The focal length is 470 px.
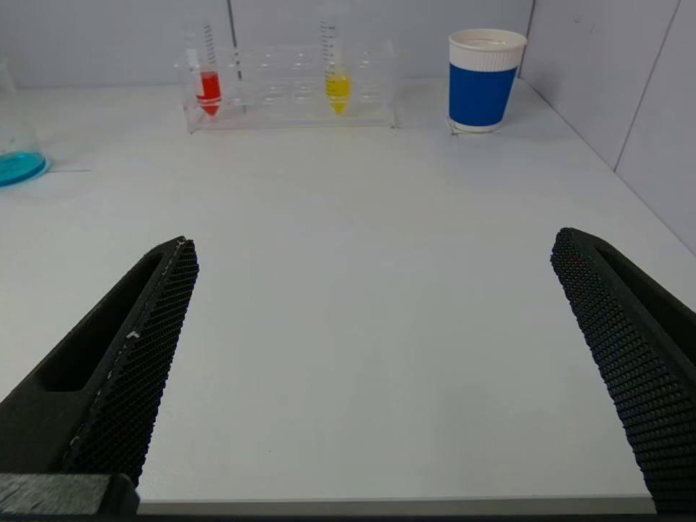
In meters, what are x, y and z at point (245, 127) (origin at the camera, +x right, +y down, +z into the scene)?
(-0.116, -0.150, 0.533)

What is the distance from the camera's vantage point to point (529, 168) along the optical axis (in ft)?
1.473

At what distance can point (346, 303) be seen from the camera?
0.306m

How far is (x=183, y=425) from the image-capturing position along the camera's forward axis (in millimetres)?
236

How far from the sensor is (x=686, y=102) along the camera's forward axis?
350mm

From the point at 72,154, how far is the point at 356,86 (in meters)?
0.315

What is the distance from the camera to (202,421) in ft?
0.778

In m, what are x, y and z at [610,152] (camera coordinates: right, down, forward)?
(0.247, -0.102, 0.448)

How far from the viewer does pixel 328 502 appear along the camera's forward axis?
0.677 feet

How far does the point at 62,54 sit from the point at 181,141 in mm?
298

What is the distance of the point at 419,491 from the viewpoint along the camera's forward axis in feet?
0.685

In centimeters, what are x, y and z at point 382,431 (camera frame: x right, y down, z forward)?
(1.7, 8.4, 23.3)

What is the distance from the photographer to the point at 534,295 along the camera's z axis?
31.1 centimetres

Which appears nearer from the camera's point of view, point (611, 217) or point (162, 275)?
point (162, 275)

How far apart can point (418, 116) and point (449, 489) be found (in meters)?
0.440

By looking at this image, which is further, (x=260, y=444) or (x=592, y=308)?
(x=260, y=444)

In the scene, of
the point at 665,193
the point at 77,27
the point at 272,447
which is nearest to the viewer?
the point at 272,447

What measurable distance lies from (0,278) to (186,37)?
0.417 meters

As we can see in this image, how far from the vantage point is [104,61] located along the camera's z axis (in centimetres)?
65.3

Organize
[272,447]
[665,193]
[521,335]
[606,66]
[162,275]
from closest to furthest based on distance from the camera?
[162,275], [272,447], [521,335], [665,193], [606,66]

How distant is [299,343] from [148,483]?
0.348ft

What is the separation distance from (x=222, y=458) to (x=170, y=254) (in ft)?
0.483
